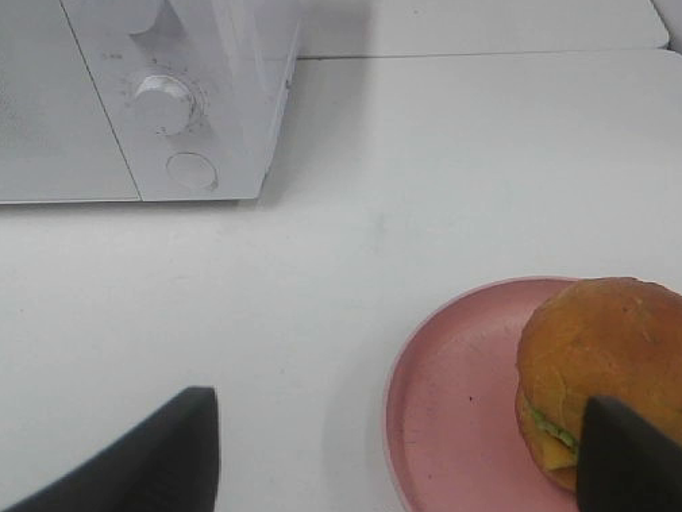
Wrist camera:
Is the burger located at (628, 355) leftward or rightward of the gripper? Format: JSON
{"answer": "right"}
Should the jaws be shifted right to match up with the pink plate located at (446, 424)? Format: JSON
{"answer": true}
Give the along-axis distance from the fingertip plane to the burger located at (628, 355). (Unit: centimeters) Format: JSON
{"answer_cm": 15.3}
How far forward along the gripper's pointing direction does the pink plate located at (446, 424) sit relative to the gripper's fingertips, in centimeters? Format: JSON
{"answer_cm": 23.2}
